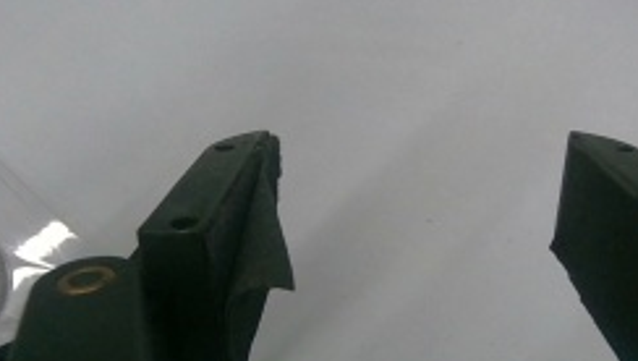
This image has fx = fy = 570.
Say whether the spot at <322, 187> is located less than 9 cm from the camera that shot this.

no

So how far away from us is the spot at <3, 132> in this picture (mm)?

194

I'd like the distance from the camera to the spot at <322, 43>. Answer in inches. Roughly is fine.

8

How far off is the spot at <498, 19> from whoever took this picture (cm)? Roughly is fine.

20

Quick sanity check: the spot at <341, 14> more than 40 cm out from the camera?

no

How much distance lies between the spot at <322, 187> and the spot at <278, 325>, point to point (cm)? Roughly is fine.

5

